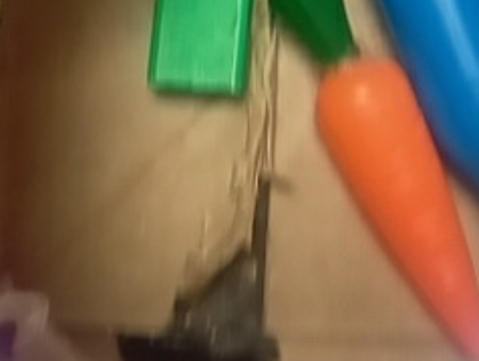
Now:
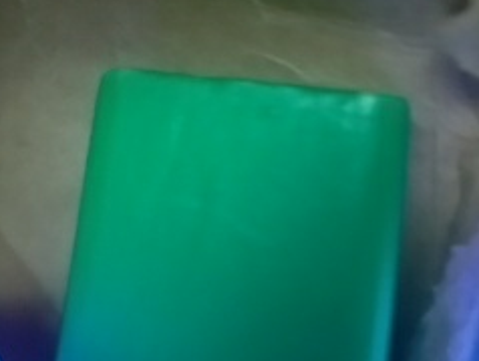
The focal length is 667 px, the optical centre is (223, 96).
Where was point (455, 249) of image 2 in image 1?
out of view
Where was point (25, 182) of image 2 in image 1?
out of view
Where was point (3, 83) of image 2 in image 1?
out of view
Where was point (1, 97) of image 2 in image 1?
out of view
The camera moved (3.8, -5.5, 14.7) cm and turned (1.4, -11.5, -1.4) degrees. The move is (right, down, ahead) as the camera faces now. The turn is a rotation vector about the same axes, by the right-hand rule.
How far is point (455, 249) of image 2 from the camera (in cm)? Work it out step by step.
In image 1: out of view, so can't triangulate
Estimated depth ≈ 6.6 cm
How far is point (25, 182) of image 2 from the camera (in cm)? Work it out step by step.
In image 1: out of view, so can't triangulate
Estimated depth ≈ 7.9 cm
